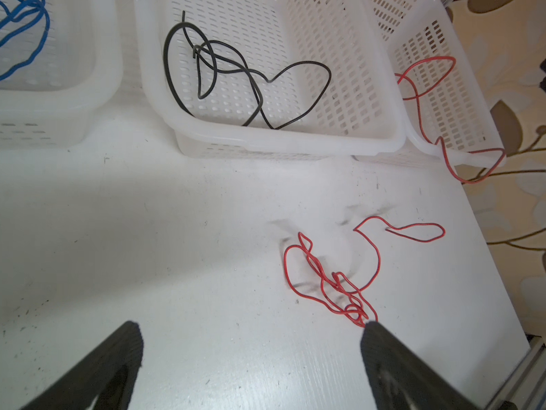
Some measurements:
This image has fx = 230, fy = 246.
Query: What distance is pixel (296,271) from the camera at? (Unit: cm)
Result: 27
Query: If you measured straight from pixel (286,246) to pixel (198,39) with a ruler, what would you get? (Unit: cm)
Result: 27
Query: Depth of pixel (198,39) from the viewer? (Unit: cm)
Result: 28
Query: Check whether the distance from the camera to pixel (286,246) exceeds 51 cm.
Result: No
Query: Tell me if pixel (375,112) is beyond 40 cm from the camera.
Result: No
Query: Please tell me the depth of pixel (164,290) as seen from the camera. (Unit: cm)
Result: 20
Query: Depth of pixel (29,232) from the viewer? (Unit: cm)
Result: 16
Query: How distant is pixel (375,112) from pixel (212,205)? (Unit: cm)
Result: 21
